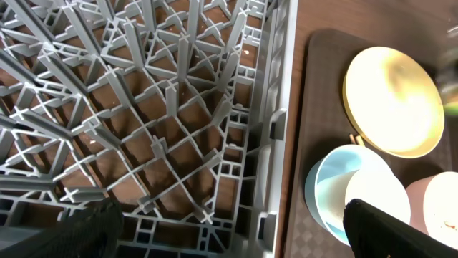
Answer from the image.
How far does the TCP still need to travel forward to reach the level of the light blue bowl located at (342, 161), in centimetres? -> around 19.1 centimetres
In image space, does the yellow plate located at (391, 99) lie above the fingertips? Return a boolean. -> true
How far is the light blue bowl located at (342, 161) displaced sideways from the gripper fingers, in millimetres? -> 151 millimetres to the right
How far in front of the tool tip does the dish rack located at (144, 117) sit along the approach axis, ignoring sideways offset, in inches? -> around 7.6 inches
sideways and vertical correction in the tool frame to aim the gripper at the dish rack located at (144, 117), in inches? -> 4.2 inches to the left, 1.6 inches down
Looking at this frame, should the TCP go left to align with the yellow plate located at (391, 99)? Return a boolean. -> false
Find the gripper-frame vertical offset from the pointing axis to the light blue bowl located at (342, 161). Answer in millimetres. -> 105 millimetres down
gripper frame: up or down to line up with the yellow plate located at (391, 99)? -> down
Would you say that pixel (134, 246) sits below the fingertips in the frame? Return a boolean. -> true
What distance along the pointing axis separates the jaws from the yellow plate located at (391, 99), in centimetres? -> around 29.5 centimetres
